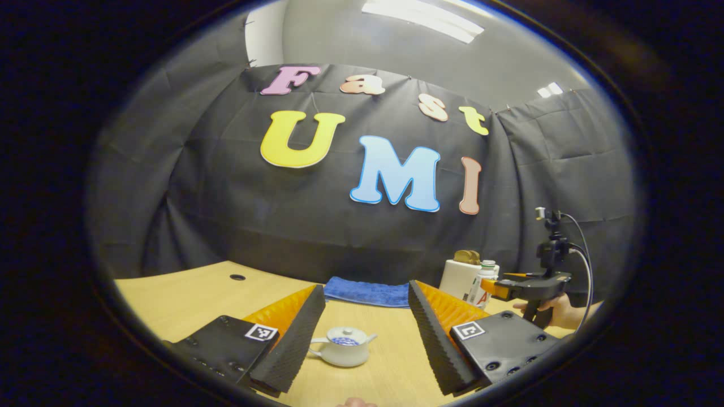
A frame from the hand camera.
- please estimate depth for the toaster at [459, 277]
In inches, please.
- 22.6in
- Give me the depth of the spot at pixel [255, 208]. In inches, please.
- 25.0in
- From this vantage point, how far off is the spot at pixel [512, 254]? In inches, please.
- 27.7in
- dist the toaster at [459, 277] to the spot at pixel [464, 248]? In inches, please.
- 8.1in
- Please compare the spot at pixel [383, 314] and the spot at pixel [464, 248] and say which is nearer to the camera.
- the spot at pixel [383, 314]
